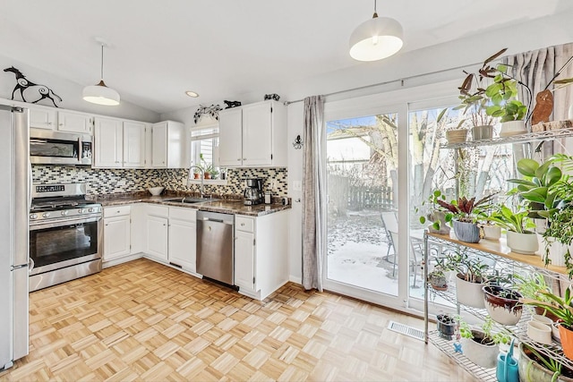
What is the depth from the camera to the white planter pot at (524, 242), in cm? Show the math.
Edges: (506, 242), (538, 242)
True span across the view ≈ 15.9 cm
Span in pixels = 538 - 506 = 32 px
Focal length ≈ 250 px
Distance from the camera = focal length × true span / span in pixels = 250 × 15.9 / 32 = 124.2 cm
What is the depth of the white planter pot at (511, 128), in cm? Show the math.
Edges: (499, 133), (526, 128)
True span across the view ≈ 14.6 cm
Span in pixels = √((526 - 499)² + (133 - 128)²) = 27 px
Distance from the camera = focal length × true span / span in pixels = 250 × 14.6 / 27 = 135.2 cm
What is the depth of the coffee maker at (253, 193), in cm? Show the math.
Edges: (253, 178), (253, 205)
True span across the view ≈ 35.2 cm
Span in pixels = 205 - 178 = 27 px
Distance from the camera = focal length × true span / span in pixels = 250 × 35.2 / 27 = 325.9 cm
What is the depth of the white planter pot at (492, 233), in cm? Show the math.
Edges: (481, 232), (501, 232)
True span across the view ≈ 12.5 cm
Span in pixels = 501 - 481 = 20 px
Distance from the camera = focal length × true span / span in pixels = 250 × 12.5 / 20 = 156.2 cm
